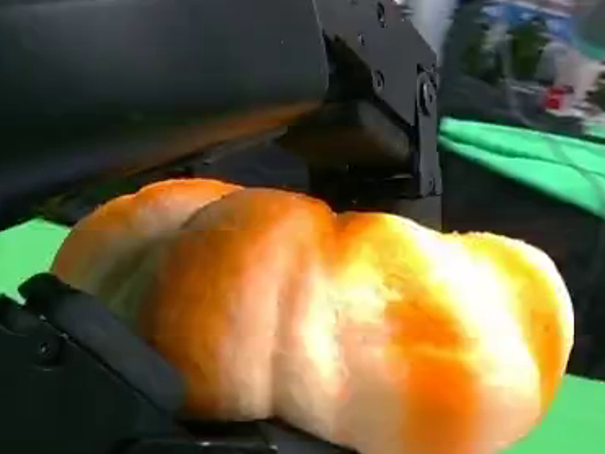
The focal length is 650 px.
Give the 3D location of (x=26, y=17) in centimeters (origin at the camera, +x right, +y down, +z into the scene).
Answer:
(-2.5, -1.9, 6.1)

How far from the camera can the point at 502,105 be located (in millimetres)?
1073

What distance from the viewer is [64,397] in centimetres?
8.0

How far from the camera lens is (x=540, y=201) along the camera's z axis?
0.719m

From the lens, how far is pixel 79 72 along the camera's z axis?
6.4 cm

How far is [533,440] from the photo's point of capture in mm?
357

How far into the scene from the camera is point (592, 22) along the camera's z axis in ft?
4.554

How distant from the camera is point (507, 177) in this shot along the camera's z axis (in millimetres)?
721

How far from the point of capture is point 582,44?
1445 millimetres

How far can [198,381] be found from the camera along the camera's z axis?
0.095m

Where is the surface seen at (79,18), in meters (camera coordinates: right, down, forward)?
(-0.021, -0.020, 0.064)

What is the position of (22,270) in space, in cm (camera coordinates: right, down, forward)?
(-19.2, 3.0, 45.1)
